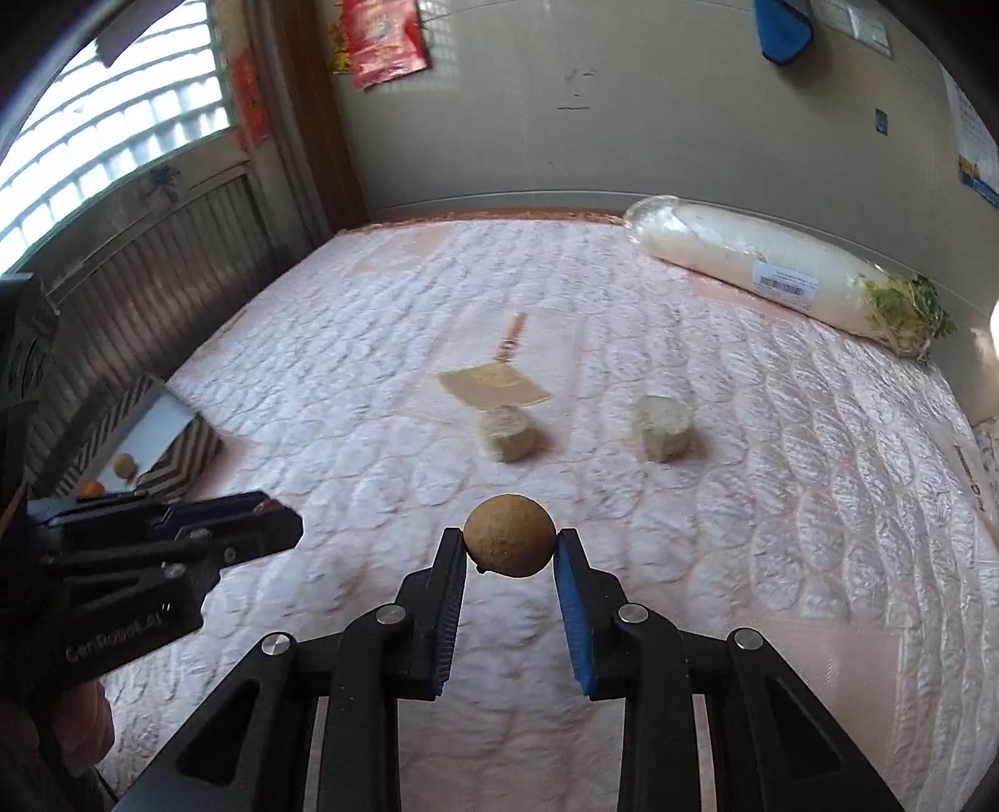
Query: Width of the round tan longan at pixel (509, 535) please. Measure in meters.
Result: Approximately 0.028 m.
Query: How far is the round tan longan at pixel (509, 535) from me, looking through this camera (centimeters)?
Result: Somewhere near 11.1 cm.
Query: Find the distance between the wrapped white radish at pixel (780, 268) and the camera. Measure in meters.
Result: Looks like 0.227 m.
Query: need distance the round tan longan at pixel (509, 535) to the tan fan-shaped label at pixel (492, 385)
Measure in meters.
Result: Roughly 0.142 m.
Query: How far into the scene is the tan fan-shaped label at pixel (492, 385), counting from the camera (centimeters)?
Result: 23.7 cm, roughly.
